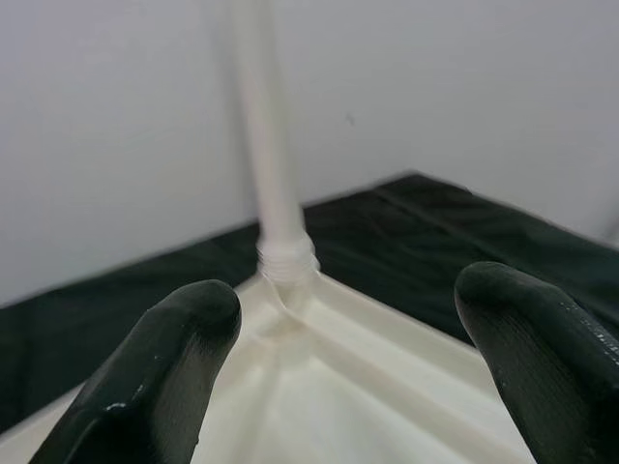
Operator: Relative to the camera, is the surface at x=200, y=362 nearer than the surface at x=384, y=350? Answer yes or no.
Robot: yes
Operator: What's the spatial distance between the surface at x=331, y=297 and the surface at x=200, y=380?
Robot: 27.3 centimetres
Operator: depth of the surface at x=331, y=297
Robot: 34.8 centimetres
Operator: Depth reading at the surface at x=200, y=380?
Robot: 7.9 centimetres
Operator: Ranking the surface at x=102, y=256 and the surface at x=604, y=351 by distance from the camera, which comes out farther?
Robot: the surface at x=102, y=256
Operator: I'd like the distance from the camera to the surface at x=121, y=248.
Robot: 44.3 centimetres
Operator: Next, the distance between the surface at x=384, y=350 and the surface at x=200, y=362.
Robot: 24.4 centimetres
